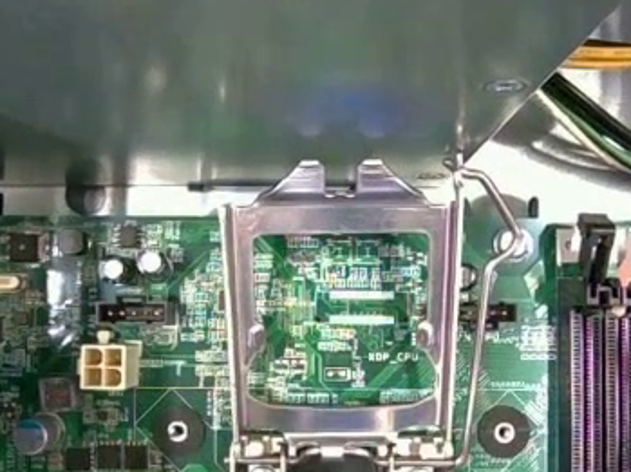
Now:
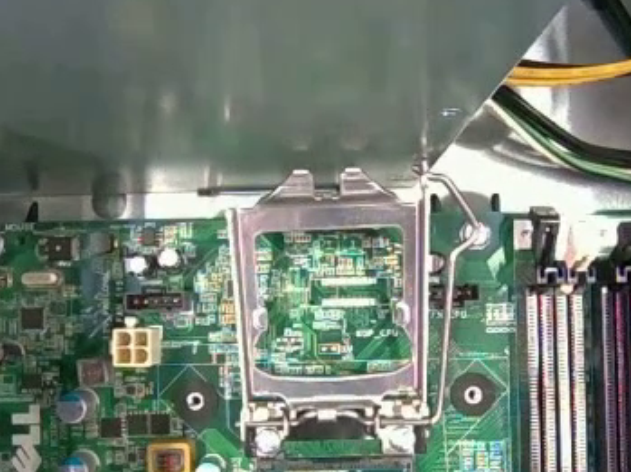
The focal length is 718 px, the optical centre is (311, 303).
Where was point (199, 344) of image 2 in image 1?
[184, 364]
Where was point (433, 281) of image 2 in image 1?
[462, 298]
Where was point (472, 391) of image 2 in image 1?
[504, 428]
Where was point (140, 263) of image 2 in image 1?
[116, 267]
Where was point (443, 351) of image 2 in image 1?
[472, 380]
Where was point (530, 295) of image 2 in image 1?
[576, 318]
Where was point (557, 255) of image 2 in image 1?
[610, 272]
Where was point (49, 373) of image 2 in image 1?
[8, 393]
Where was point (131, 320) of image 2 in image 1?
[104, 335]
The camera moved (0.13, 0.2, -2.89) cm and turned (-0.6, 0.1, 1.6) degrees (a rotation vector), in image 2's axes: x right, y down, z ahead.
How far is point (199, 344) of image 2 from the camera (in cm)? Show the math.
Same point in image 1: (184, 364)
Lens distortion: small
Corrected for the turn = (184, 364) rotated by (0.6, -0.1, -1.6) degrees = (184, 360)
Parallax in y = 360 - 344 = 16 px
Pixels from centre = 360 - 303 = 57 px
Depth = (focal length · move down - pixels from centre · move ahead) / parallax = (718 · 0.2 - 57 · (-2.89)) / 16 = (143.6 - (-164.73)) / 16 = 308.33 / 16 = 19.3 cm
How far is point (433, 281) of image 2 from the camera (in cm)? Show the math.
Same point in image 1: (462, 298)
Lens distortion: small
Corrected for the turn = (462, 298) rotated by (0.6, -0.1, -1.6) degrees = (460, 286)
Parallax in x = 460 - 433 = 27 px
Pixels from centre = 460 - 311 = 149 px
Depth = (focal length · move right - pixels from centre · move ahead) / parallax = (718 · 0.13 - 149 · (-2.89)) / 27 = (93.34 - (-430.61)) / 27 = 523.95 / 27 = 19.4 cm
